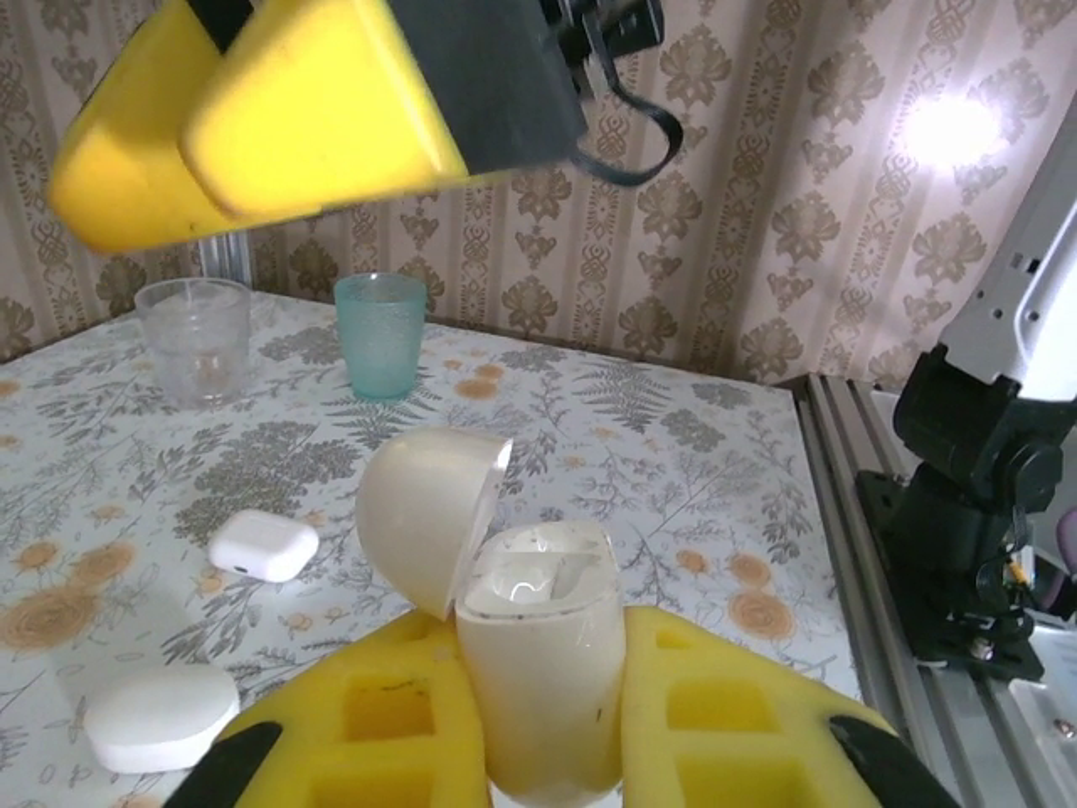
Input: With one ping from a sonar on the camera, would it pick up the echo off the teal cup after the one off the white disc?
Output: yes
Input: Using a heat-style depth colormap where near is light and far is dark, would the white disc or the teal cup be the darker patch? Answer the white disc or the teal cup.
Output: the teal cup
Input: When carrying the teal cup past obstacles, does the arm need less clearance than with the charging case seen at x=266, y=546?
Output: no
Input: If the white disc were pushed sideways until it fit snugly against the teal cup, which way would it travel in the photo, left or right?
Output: right
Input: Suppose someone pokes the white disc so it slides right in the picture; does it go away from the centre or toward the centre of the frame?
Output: toward the centre
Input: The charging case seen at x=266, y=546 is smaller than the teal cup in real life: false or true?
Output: true
